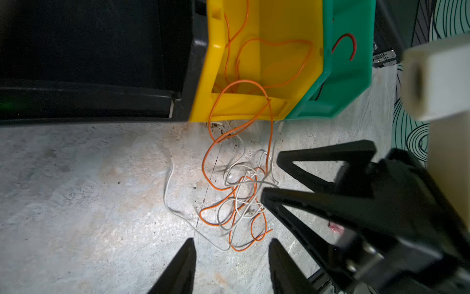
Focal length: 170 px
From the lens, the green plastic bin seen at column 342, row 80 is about 24.5 centimetres away.
